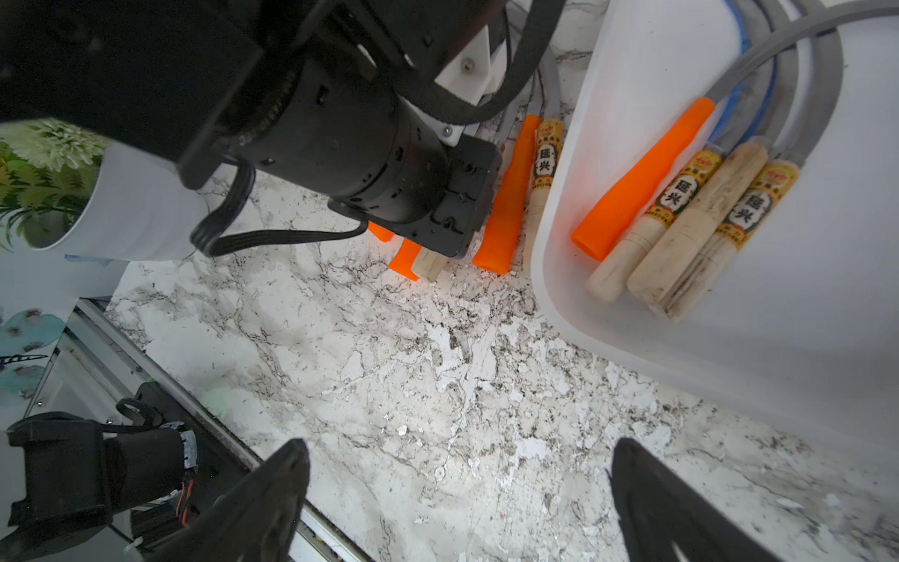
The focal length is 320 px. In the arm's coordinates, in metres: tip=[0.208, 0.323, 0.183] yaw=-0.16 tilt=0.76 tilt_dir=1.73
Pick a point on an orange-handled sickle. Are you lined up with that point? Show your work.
Orange-handled sickle: pixel (629, 195)
Where the gripper would land if lowered vertically: (513, 399)
Gap right in the picture: about 0.100 m
Gap up in the picture: about 0.151 m
Picture right, in the arm's axes = (cos(yaw), sin(yaw)) = (cos(-0.16), sin(-0.16)) = (0.987, -0.159)
Picture up, in the arm's axes = (-sin(yaw), cos(yaw)) = (0.159, 0.987)
Move = gap right * picture right + gap up * picture up = 0.100 * (0.987, -0.159) + 0.151 * (0.159, 0.987) = (0.123, 0.133) m
Target = tip + move = (0.208, 0.323) + (0.123, 0.133) = (0.331, 0.456) m
Distance to move = sqrt(0.123^2 + 0.133^2) = 0.181 m
Lined up (within 0.02 m)? 0.181 >= 0.02, so no
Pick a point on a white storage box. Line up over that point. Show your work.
White storage box: pixel (784, 346)
Where the gripper would land if lowered vertically: (513, 399)
Gap right in the picture: about 0.185 m
Gap up in the picture: about 0.039 m
Picture right, in the arm's axes = (cos(yaw), sin(yaw)) = (cos(-0.16), sin(-0.16)) = (0.987, -0.159)
Picture up, in the arm's axes = (-sin(yaw), cos(yaw)) = (0.159, 0.987)
Move = gap right * picture right + gap up * picture up = 0.185 * (0.987, -0.159) + 0.039 * (0.159, 0.987) = (0.189, 0.009) m
Target = tip + move = (0.208, 0.323) + (0.189, 0.009) = (0.397, 0.332) m
Distance to move = sqrt(0.189^2 + 0.009^2) = 0.189 m
Lined up to begin with (within 0.02 m)? 0.189 >= 0.02, so no
